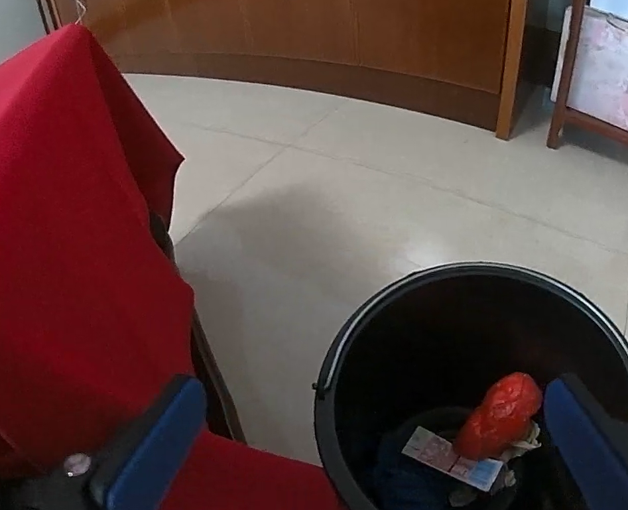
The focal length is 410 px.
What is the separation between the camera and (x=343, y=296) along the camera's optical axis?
0.620 metres

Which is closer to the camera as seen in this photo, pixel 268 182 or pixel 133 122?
pixel 133 122

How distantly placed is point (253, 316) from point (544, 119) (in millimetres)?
880

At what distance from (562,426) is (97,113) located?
0.387 m

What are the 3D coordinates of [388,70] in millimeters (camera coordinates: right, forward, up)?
(174, 928, 463)

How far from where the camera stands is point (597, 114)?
707 millimetres

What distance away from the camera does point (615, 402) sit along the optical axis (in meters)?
0.236

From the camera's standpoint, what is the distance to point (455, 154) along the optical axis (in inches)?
32.75

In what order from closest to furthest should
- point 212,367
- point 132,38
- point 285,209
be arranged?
point 212,367, point 285,209, point 132,38

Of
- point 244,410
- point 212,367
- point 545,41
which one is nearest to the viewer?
point 212,367

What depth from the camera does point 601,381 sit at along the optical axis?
10.11 inches

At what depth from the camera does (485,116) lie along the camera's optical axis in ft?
2.827

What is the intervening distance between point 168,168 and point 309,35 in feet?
2.063

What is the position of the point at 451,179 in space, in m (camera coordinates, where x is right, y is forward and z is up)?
(0.274, 0.774, 0.154)

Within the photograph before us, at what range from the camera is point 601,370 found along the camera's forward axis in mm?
259

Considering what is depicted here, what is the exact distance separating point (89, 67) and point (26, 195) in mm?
304

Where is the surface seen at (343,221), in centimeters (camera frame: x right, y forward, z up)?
(5.4, 73.4, 6.1)

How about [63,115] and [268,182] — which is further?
[268,182]

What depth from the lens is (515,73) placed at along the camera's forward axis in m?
0.727

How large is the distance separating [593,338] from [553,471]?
162 millimetres

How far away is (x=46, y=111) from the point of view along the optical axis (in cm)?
18.2

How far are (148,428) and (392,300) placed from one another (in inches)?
9.87

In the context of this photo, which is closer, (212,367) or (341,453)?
(341,453)
